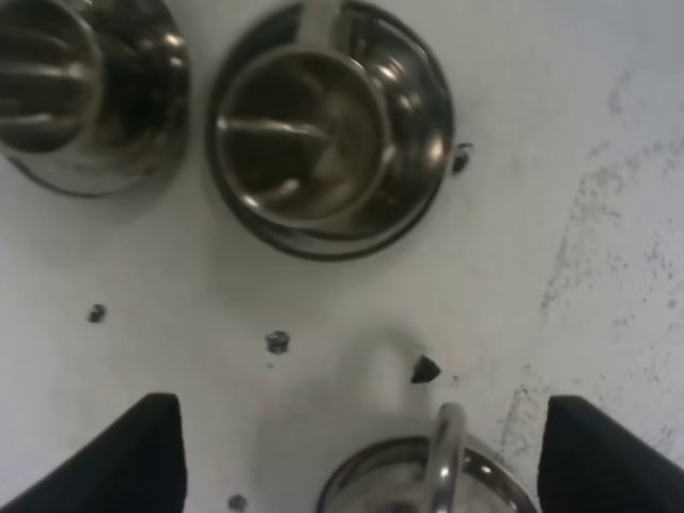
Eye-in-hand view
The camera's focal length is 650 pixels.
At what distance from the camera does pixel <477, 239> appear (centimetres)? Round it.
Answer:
24 cm
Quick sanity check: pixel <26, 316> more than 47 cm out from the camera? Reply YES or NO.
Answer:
NO
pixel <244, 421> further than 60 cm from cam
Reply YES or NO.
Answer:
NO
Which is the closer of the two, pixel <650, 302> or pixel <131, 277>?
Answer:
pixel <650, 302>
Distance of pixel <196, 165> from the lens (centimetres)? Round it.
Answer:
26 cm
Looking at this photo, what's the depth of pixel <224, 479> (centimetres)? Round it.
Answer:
29 cm
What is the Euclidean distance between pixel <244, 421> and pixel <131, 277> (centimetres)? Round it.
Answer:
8 cm
